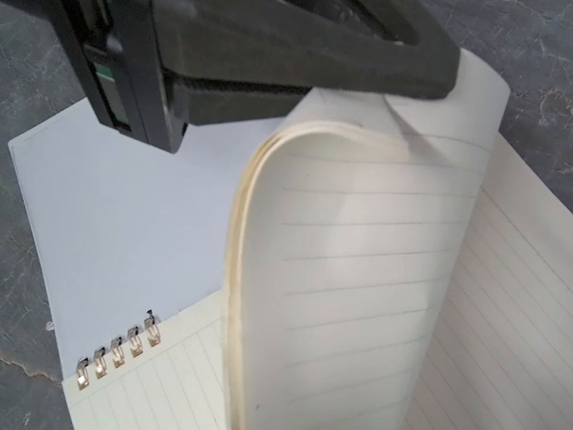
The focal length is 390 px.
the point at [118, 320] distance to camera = 21.9 centimeters
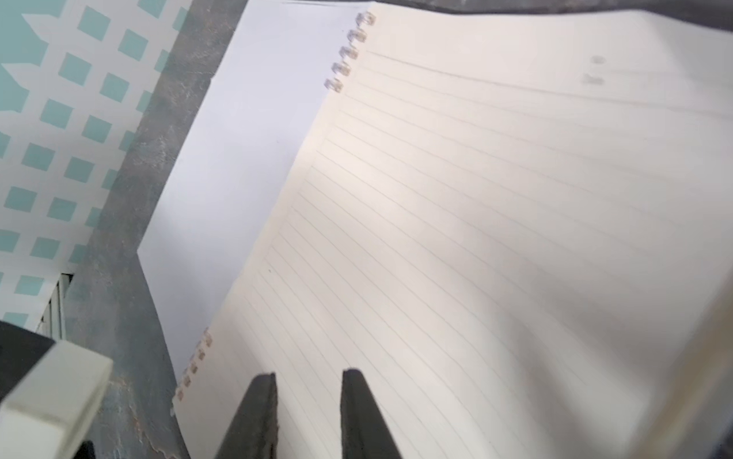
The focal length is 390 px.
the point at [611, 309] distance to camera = 13.1 centimeters
